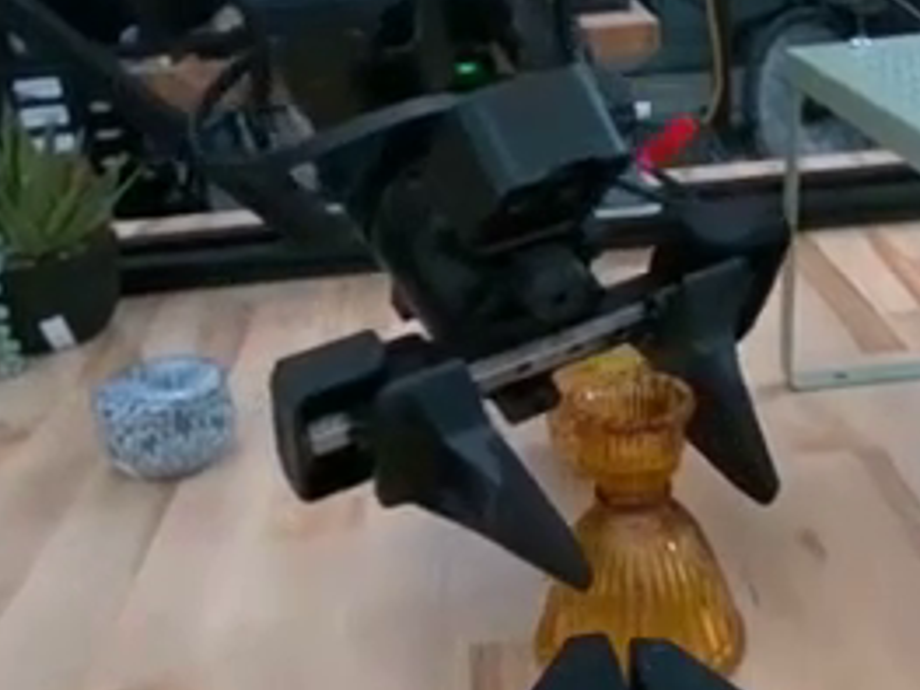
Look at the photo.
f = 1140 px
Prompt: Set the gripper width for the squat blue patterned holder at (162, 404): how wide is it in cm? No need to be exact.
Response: I'd put it at 6 centimetres.

